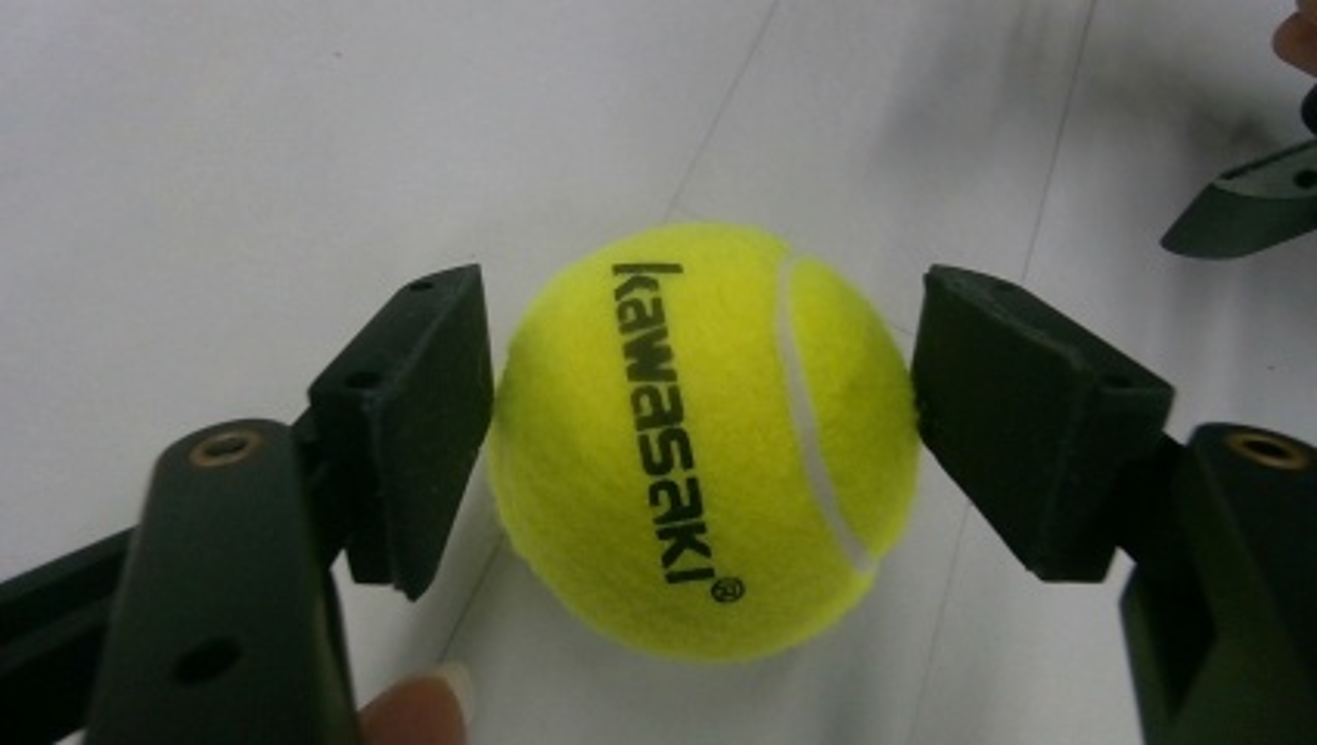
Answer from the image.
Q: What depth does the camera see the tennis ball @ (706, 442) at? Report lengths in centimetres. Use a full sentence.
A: The tennis ball @ (706, 442) has a depth from the camera of 8.2 centimetres.
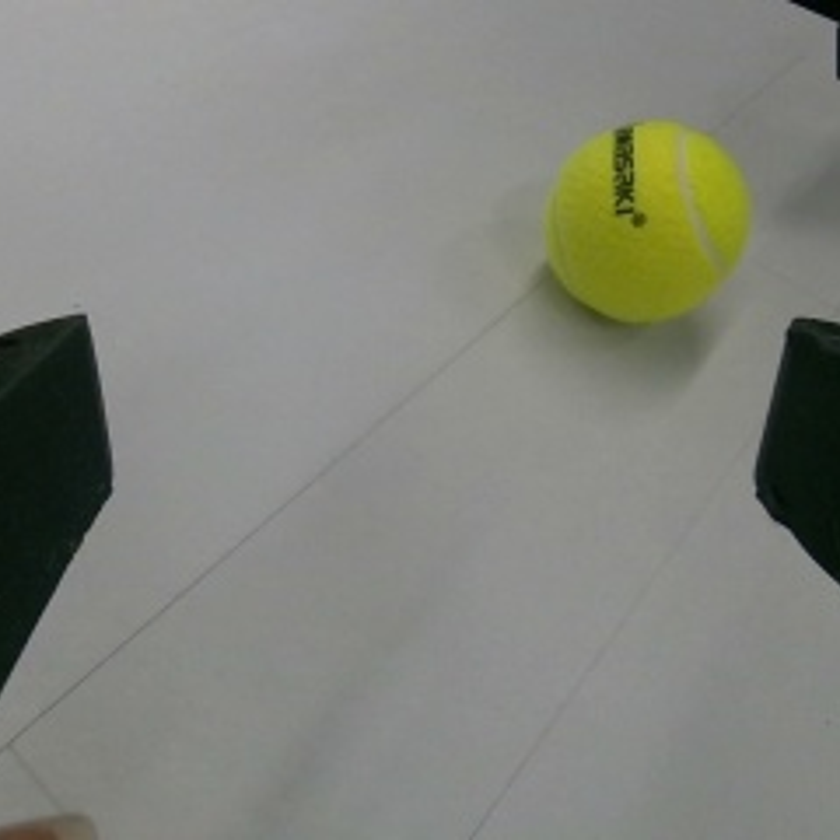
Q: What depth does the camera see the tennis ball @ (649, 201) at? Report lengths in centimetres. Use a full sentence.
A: The tennis ball @ (649, 201) has a depth from the camera of 23.1 centimetres.
